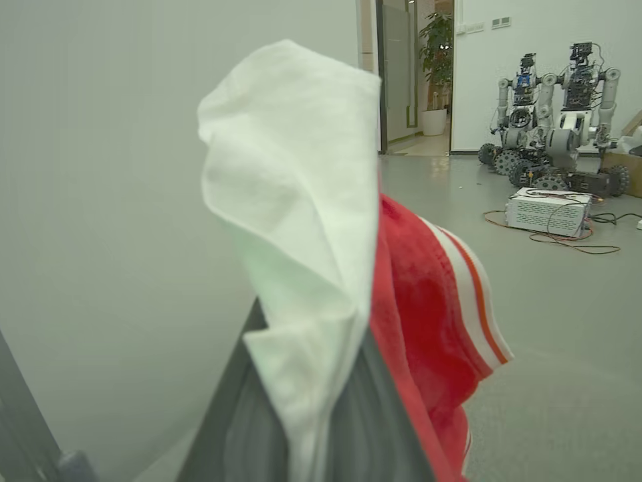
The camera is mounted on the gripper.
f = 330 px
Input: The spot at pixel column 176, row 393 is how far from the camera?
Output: 62.6 cm.
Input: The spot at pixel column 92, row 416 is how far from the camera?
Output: 50.6 cm.
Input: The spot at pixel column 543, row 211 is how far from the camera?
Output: 170.9 cm.
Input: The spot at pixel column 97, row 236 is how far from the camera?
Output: 46.9 cm.
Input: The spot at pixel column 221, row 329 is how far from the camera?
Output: 69.1 cm.
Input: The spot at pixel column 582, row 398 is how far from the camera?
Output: 44.4 cm.
